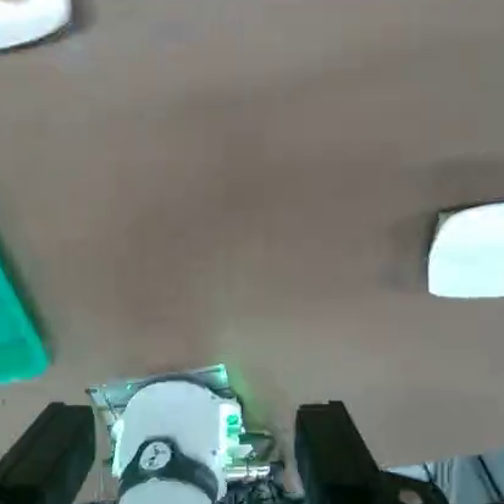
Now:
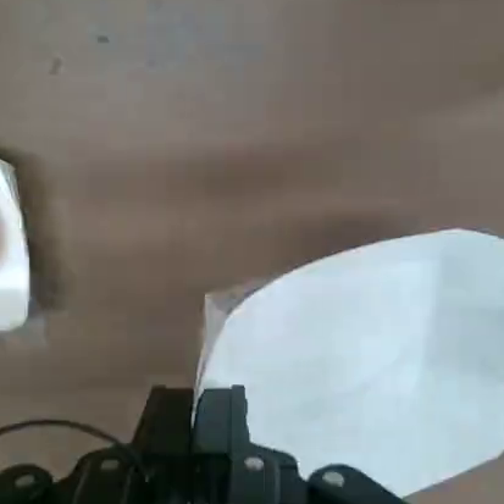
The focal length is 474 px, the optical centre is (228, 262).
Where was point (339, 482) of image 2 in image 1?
on the gripper
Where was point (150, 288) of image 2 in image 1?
[163, 5]
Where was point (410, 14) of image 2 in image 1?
out of view
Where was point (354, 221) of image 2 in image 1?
out of view
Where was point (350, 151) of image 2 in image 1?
out of view
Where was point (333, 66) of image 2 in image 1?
out of view
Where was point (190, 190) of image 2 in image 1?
out of view
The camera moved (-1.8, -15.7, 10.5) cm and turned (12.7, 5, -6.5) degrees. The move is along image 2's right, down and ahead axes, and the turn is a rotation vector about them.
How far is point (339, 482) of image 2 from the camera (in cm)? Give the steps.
Match in image 1: it moves with the camera, so can't triangulate
Estimated depth ≈ 9.8 cm
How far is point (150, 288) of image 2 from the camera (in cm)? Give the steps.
Match in image 1: (163, 5)
Lens distortion: small
With the camera's turn undone = (163, 5) rotated by (-12.7, -5, 6.5) degrees = (150, 118)
Disparity in y = 118 - 288 = -170 px
Pixels from centre = 118 - 262 = -144 px
Depth = (focal length · move down - pixels from centre · move ahead) / disparity = (474 · (-15.7) - (-144) · 10.5) / (-170) = (-7441.8 - (-1512)) / (-170) = -5929.8 / (-170) = 34.9 cm
